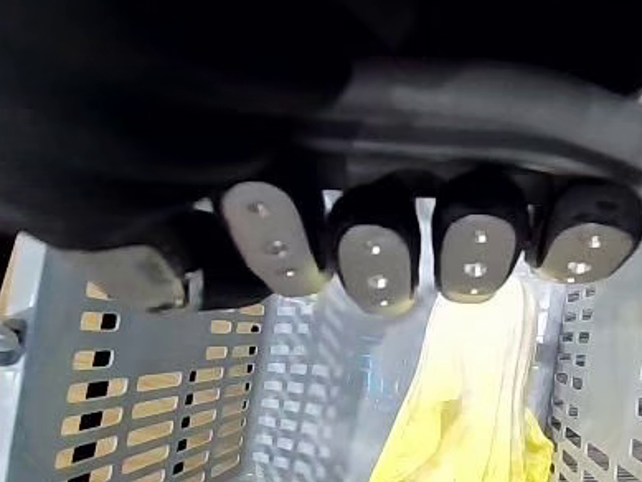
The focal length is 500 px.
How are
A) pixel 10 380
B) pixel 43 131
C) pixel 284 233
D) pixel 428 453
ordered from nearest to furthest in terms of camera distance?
pixel 43 131, pixel 284 233, pixel 10 380, pixel 428 453

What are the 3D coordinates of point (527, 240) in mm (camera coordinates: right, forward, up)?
(36, 85, 0)

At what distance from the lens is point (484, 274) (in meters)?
0.086

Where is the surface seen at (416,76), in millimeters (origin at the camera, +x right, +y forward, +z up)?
(12, 63, 20)

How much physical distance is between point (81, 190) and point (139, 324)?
209 millimetres

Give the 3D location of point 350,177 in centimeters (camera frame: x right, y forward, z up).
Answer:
(0.5, 8.0, 1.0)

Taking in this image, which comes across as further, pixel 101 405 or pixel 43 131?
pixel 101 405

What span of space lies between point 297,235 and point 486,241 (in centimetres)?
3.0

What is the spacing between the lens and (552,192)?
78mm

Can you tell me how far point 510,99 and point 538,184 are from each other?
2.0 centimetres

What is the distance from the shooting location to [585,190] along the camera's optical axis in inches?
2.82

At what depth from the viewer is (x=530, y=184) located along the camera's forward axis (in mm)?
78

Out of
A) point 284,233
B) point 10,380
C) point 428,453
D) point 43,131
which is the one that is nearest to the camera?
point 43,131

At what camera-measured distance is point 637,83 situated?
0.063 meters

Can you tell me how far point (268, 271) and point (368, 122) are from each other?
0.035m

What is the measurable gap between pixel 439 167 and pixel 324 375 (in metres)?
0.283

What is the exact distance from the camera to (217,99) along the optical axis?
0.060m

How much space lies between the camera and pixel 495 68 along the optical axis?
6.2 centimetres

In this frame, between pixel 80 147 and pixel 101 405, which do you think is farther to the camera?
pixel 101 405

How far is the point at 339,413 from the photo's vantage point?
1.075 feet

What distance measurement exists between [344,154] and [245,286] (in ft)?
0.119

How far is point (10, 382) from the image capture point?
0.675 feet

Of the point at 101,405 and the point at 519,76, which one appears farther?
the point at 101,405
